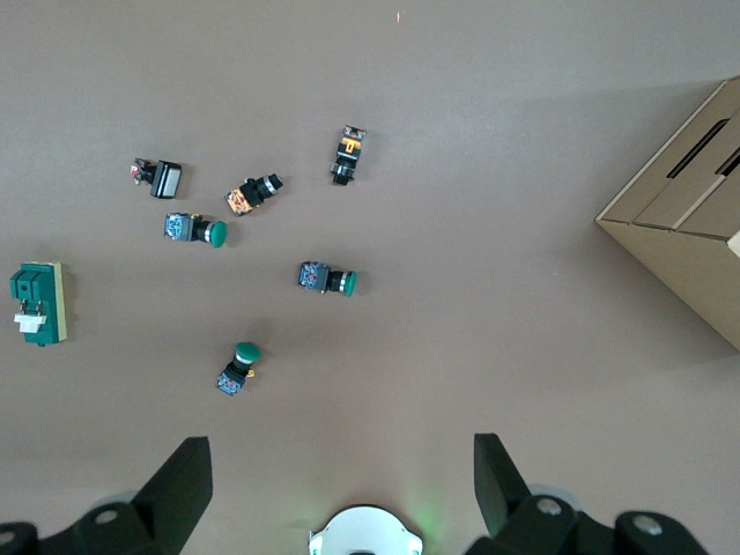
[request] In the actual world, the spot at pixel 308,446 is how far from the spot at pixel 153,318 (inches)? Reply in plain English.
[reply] ~12.4 in
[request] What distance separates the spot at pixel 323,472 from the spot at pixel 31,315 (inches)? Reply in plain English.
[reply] Somewhere around 19.5 in.
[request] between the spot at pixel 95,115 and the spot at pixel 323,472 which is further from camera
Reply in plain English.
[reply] The spot at pixel 323,472 is the farther one.
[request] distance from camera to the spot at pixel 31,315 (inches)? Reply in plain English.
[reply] Roughly 25.2 in from the viewpoint.
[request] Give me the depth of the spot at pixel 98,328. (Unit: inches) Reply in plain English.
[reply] Roughly 27.0 in from the viewpoint.
